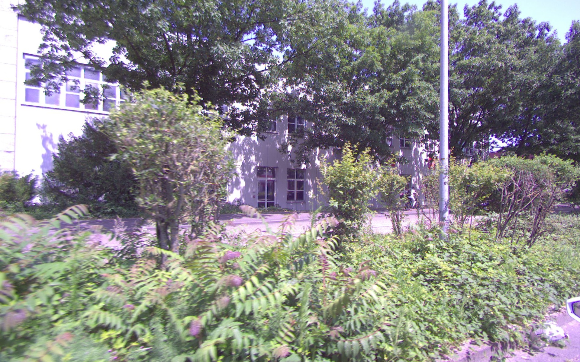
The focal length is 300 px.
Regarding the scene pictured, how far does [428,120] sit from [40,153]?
82.6ft

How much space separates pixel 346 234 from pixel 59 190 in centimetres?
1578

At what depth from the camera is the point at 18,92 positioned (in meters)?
18.0

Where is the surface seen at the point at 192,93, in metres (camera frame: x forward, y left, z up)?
(2.69, 0.91, 0.78)

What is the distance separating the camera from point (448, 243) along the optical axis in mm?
4720

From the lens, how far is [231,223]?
3611mm

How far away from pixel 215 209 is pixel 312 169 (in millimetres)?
25077

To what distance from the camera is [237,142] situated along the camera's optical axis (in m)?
24.8

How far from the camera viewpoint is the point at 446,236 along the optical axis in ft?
16.7

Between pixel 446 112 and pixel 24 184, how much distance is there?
17.9m

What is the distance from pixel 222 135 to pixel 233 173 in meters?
0.68

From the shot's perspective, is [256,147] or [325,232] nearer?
[325,232]

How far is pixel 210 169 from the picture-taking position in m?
3.44

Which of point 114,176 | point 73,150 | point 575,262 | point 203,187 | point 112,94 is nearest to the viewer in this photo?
point 112,94

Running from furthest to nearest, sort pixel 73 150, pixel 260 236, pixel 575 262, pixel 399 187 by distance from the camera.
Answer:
pixel 73 150 > pixel 260 236 > pixel 399 187 > pixel 575 262

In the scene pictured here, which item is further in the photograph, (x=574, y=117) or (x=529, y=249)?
(x=574, y=117)

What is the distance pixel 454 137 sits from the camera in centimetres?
2589

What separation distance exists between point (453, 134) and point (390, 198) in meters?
23.5

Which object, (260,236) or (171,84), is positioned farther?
(260,236)

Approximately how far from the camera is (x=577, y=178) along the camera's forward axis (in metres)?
10.7

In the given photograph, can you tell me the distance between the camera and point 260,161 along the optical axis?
25960 millimetres

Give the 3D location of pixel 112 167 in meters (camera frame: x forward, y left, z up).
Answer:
(14.09, 8.50, 0.72)

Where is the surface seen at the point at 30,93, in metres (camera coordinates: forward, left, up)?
(19.99, 17.61, 5.79)
